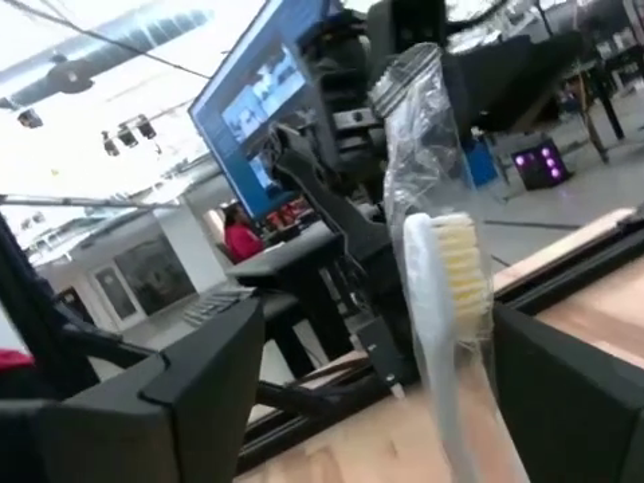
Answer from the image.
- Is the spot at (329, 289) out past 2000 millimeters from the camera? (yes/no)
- no
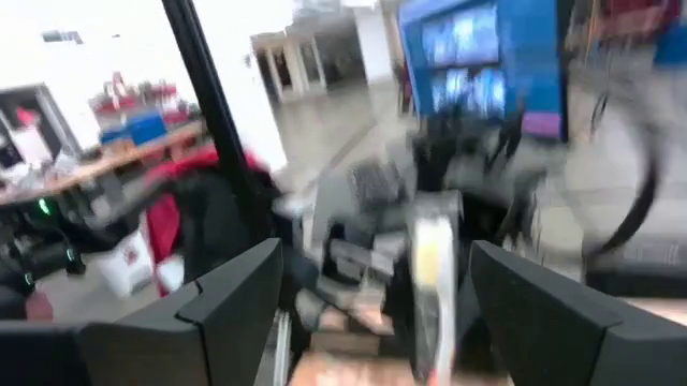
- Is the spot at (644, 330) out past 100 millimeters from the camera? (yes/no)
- no
